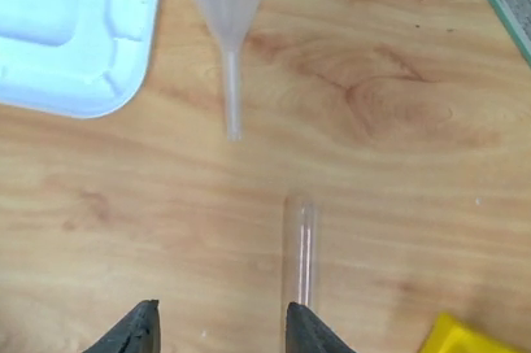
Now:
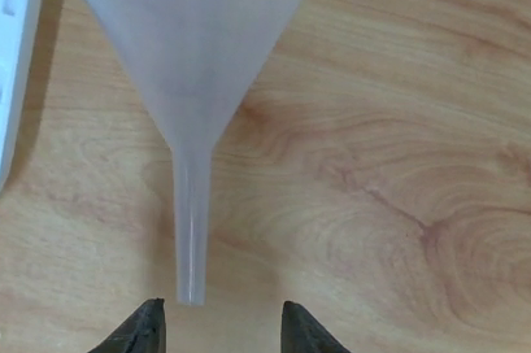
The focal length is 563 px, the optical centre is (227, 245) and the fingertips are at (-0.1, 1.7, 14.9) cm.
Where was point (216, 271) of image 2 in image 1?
[246, 121]
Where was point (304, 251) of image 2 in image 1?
[288, 108]
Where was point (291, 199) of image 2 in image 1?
[278, 81]
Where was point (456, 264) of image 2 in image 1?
[365, 108]
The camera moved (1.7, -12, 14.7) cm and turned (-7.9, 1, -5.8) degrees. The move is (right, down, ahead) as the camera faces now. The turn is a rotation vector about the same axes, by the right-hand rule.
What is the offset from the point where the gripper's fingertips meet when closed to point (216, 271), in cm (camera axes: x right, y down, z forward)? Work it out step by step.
Match in image 1: (246, 121)
Lens distortion: small
With the camera's turn undone = (246, 121) rotated by (7.9, -1, 5.8) degrees = (254, 39)
Parallax in y = 39 - 271 = -232 px
Pixels from centre = 39 - 245 = -206 px
Depth = (focal length * move down - pixels from centre * move ahead) / parallax = (563 * (-12) - (-206) * 14.7) / (-232) = (-6756 - (-3028.2)) / (-232) = -3727.8 / (-232) = 16.1 cm
Right of the camera = (x - centre x) * depth / focal length = (216 - 227) * 16.1 / 563 = -0.3 cm
Down from the camera = (y - centre y) * depth / focal length = (271 - 245) * 16.1 / 563 = 0.7 cm
Offset = (right, down, depth) - fingertips = (-0.3, 0.7, 16.1) - (-0.1, 1.7, 14.9) = (-0.2, -1.0, 1.2) cm
Is that point where the fingertips would close? no
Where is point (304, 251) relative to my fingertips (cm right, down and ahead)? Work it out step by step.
Match in image 1: (288, 108)
Lens distortion: small
With the camera's turn undone = (288, 108) rotated by (7.9, -1, 5.8) degrees = (299, 30)
Parallax in y = 30 - 251 = -221 px
Pixels from centre = 30 - 245 = -215 px
Depth = (focal length * move down - pixels from centre * move ahead) / parallax = (563 * (-12) - (-215) * 14.7) / (-221) = (-6756 - (-3160.5)) / (-221) = -3595.5 / (-221) = 16.3 cm
Right of the camera = (x - centre x) * depth / focal length = (304 - 227) * 16.3 / 563 = 2.2 cm
Down from the camera = (y - centre y) * depth / focal length = (251 - 245) * 16.3 / 563 = 0.2 cm
Offset = (right, down, depth) - fingertips = (2.2, 0.2, 16.3) - (-0.1, 1.7, 14.9) = (2.3, -1.5, 1.4) cm
Is that point where the fingertips would close? no
